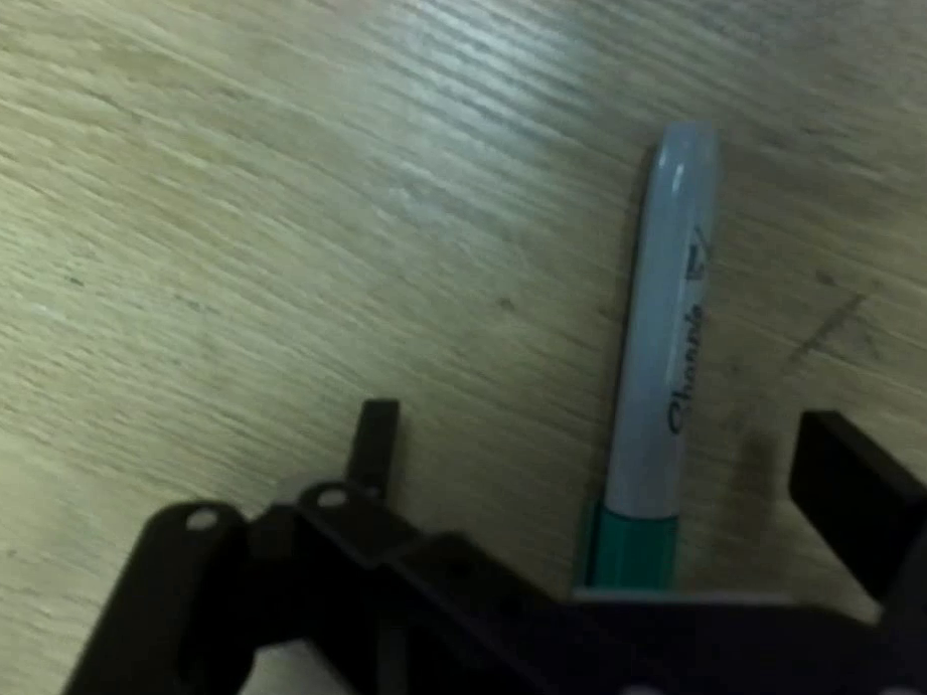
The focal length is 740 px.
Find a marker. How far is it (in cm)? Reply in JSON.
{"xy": [661, 342], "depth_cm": 16.3}
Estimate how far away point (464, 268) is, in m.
0.178
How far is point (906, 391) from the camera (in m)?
0.174
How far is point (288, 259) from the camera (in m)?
0.181
